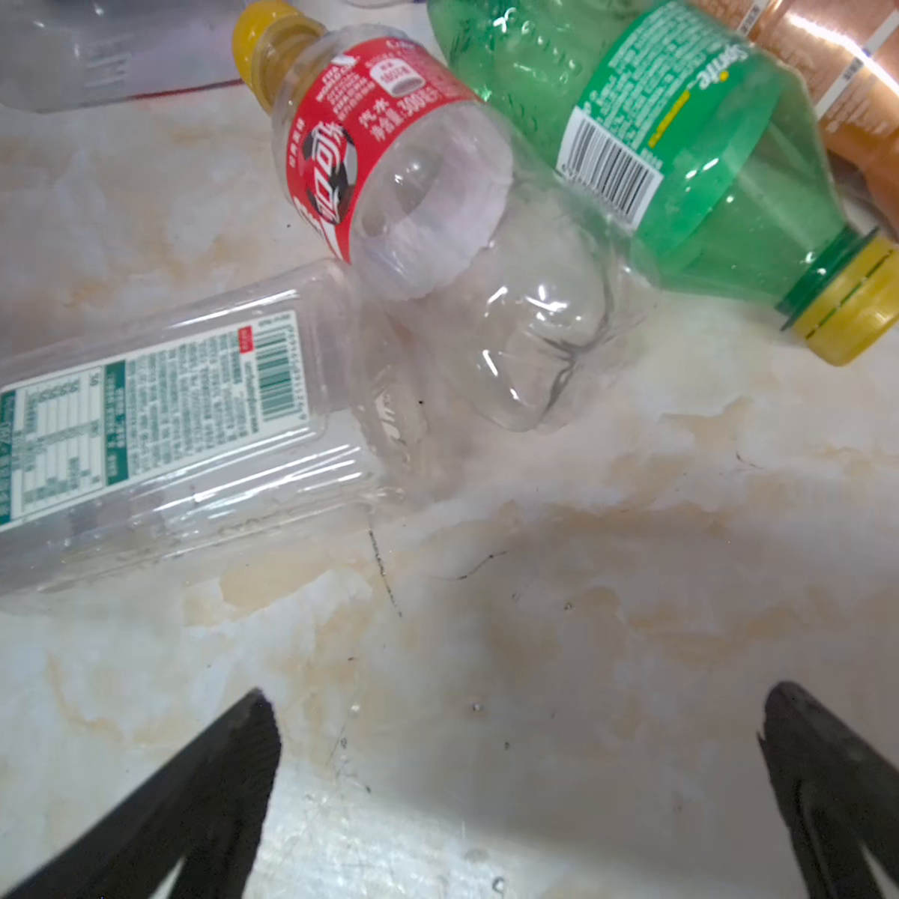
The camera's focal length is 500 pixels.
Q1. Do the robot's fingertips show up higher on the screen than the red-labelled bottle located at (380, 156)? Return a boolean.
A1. false

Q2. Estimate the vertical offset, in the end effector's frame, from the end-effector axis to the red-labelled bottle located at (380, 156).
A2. up: 3.4 in

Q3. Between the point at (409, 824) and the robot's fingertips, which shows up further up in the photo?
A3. the robot's fingertips

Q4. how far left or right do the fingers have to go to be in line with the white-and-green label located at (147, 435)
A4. left: 3.1 in

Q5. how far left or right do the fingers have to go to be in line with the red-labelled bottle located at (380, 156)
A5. left: 1.3 in

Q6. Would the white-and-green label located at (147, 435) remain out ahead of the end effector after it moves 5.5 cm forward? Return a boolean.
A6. false

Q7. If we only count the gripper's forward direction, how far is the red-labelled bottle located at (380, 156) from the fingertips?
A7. 3.1 in

